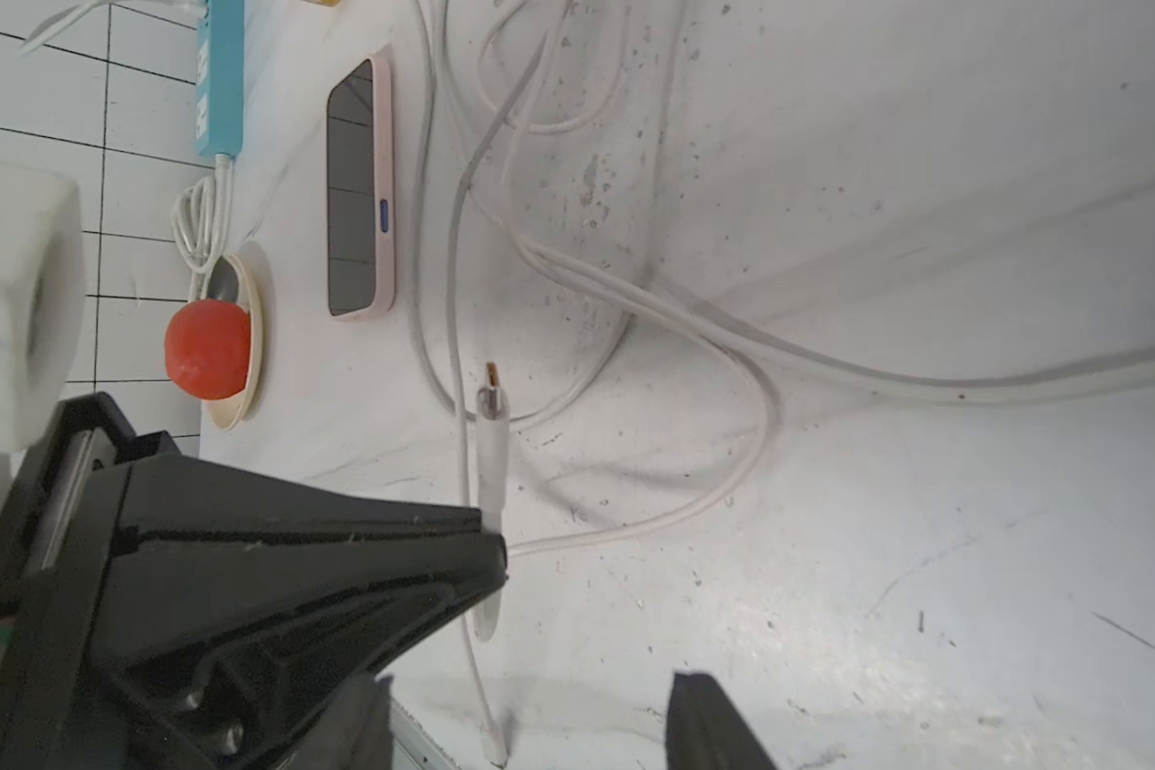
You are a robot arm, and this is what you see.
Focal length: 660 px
Is the red ball's width under 4 cm? Answer yes or no.
No.
Which is further into the scene, the blue power strip or the red ball?
the blue power strip
